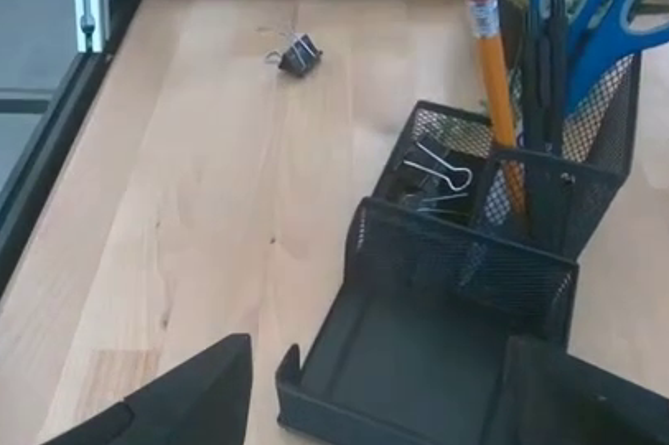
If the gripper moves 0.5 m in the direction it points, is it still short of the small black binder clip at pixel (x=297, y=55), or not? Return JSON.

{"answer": false}

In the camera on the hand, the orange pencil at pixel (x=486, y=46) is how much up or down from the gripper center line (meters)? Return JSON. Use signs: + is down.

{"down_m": -0.064}

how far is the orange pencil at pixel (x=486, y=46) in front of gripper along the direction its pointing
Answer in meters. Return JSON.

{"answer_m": 0.079}

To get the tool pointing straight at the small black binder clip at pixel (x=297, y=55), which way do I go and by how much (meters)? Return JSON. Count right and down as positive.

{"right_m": -0.039, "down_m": -0.070}

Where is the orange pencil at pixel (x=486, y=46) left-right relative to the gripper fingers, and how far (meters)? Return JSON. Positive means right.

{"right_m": 0.035}

